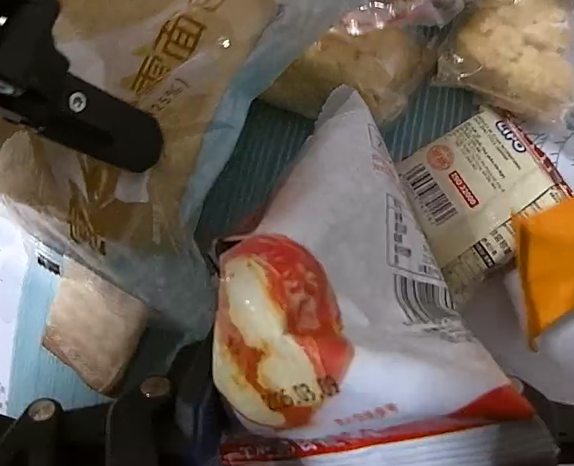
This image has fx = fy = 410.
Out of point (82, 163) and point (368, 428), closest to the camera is point (368, 428).
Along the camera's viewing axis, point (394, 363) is seven centimetres out.
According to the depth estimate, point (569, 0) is fourteen centimetres from the camera.
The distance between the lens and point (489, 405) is six centimetres.
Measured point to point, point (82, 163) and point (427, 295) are eleven centimetres apart.
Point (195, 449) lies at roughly seven centimetres from the camera.
